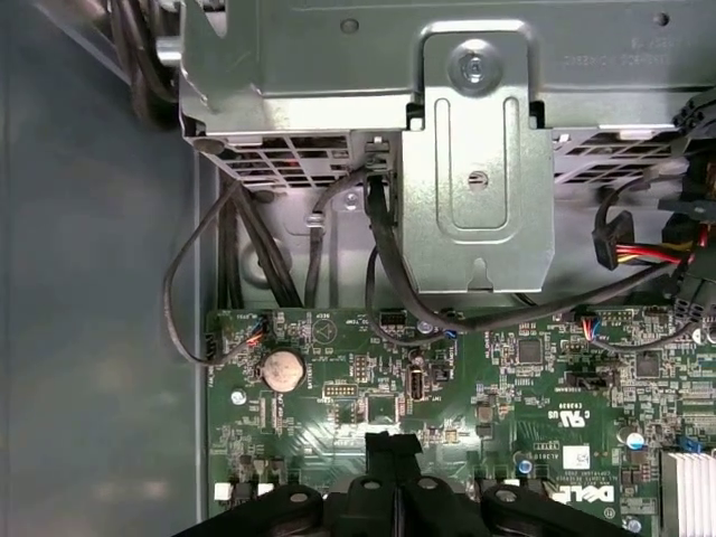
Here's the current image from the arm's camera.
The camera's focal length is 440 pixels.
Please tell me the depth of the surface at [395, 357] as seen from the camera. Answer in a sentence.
From where the picture was taken, the surface at [395, 357] is about 22.1 centimeters away.

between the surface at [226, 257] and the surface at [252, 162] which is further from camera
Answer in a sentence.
Between the surface at [226, 257] and the surface at [252, 162], the greater distance from the camera belongs to the surface at [226, 257].

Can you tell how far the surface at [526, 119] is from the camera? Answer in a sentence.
From the lens, the surface at [526, 119] is about 14.0 centimeters away.

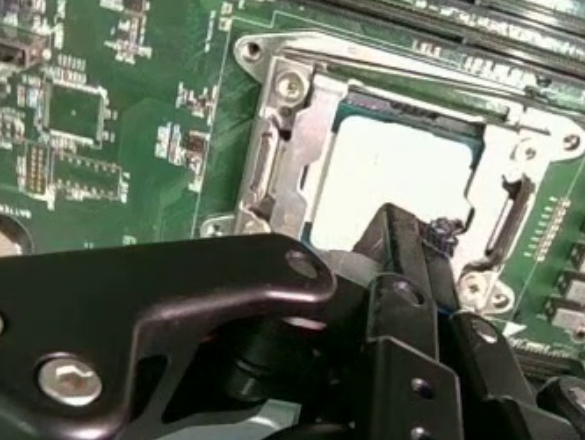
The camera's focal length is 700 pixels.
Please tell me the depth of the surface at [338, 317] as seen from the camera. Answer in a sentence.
From where the picture was taken, the surface at [338, 317] is about 11.1 centimeters away.

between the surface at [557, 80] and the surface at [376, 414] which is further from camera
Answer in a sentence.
Between the surface at [557, 80] and the surface at [376, 414], the greater distance from the camera belongs to the surface at [557, 80].

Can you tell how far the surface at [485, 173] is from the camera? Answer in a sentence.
From the lens, the surface at [485, 173] is about 19.6 centimeters away.

